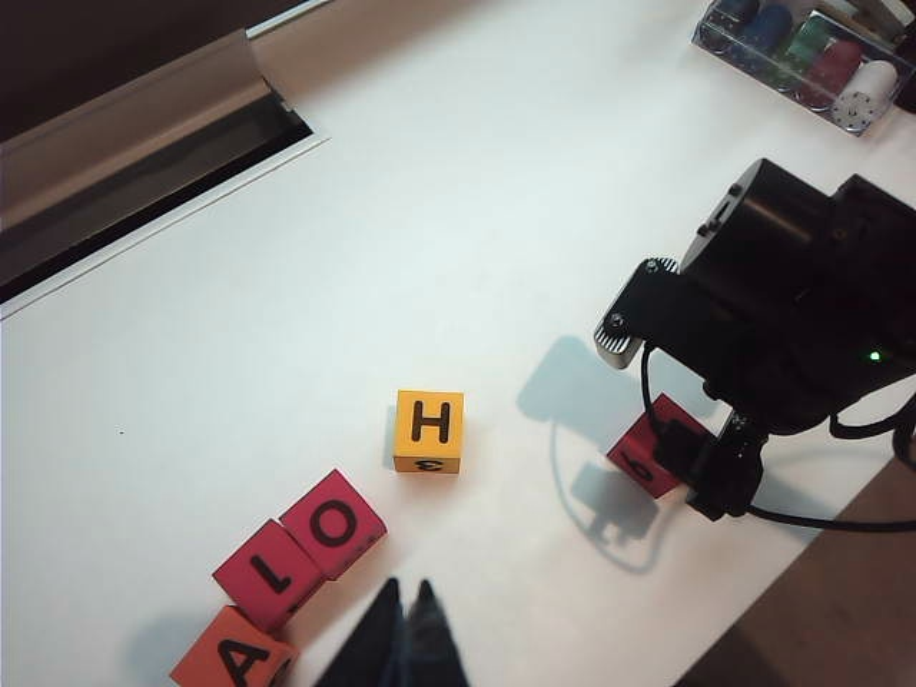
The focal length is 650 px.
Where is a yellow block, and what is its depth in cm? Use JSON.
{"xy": [431, 415], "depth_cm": 48.1}
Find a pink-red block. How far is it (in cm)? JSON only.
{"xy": [268, 576], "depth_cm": 43.4}
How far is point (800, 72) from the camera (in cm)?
67.9
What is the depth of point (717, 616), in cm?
47.9
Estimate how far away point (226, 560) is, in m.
0.44
